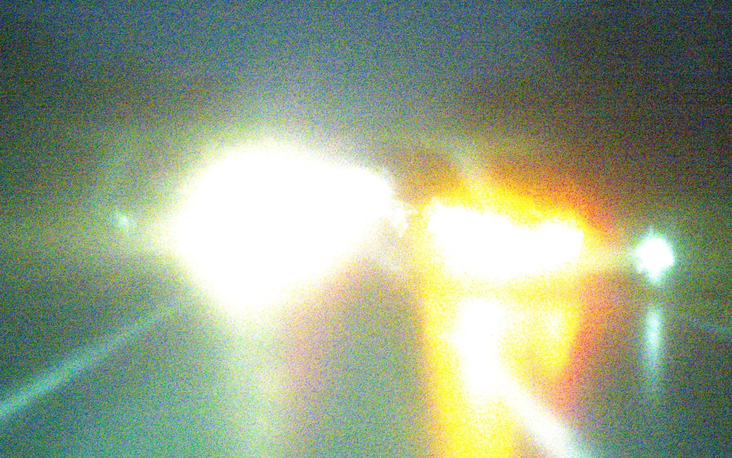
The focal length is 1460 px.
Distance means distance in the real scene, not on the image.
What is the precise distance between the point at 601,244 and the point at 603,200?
7.73 ft

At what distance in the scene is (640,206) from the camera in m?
26.9

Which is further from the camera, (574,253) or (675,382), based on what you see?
(675,382)

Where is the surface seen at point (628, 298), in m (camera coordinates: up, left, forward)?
(-1.27, -4.84, 26.89)

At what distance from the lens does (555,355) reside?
2491 centimetres

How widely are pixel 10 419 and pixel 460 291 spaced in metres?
15.3

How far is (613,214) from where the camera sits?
24834mm

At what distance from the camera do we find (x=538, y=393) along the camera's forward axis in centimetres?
1156

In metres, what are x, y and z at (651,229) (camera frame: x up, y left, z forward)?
(-0.02, -5.26, 26.85)

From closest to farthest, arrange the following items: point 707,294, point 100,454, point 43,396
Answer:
1. point 100,454
2. point 43,396
3. point 707,294

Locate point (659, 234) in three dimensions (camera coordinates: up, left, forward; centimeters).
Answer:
(-11, -543, 2685)

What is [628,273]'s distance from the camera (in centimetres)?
2698

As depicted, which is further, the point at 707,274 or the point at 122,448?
the point at 707,274

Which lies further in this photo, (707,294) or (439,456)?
(707,294)

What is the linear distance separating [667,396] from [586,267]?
347cm

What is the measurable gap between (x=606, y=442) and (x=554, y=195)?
1606 cm

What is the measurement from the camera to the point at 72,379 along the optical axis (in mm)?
12562

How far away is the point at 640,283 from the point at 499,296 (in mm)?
3431

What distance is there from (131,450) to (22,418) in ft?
6.65

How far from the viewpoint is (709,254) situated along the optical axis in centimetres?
2673

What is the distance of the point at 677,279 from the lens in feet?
87.9

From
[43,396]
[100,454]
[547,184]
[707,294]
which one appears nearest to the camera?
[100,454]

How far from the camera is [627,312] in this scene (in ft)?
88.3
